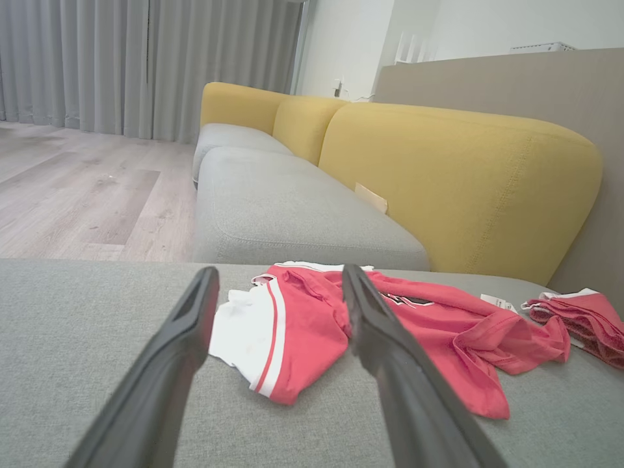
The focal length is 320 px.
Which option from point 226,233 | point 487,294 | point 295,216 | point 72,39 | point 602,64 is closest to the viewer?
point 487,294

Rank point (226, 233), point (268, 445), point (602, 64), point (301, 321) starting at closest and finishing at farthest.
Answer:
point (268, 445), point (301, 321), point (226, 233), point (602, 64)

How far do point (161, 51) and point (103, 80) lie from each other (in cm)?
64.5

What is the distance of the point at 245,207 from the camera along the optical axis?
74.8cm

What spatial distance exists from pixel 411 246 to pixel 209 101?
2.413 m

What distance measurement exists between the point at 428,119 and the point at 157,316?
3.178 feet

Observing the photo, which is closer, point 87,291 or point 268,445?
point 268,445

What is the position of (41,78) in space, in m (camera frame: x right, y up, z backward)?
(-2.598, 1.512, -2.790)

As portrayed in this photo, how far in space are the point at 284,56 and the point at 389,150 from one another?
9.420 ft

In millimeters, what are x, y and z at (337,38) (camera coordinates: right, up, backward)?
(185, 1436, -2402)

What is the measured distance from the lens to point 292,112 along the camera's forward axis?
2234 mm

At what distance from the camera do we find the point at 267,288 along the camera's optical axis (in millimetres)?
348

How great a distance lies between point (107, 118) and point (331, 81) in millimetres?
2333

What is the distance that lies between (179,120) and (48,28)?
138.0 cm

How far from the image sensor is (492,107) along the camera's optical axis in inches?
45.05

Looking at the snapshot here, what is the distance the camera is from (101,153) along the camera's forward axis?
7.755ft

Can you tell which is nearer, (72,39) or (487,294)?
(487,294)

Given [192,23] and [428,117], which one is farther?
[192,23]

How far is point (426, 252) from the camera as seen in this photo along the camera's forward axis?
0.848 meters

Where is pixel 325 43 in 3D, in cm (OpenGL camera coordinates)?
(10.5, 154.9, -265.4)

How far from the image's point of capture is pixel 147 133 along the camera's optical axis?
10.728 ft

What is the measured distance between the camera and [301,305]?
0.327 m

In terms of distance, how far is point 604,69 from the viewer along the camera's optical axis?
83.8cm
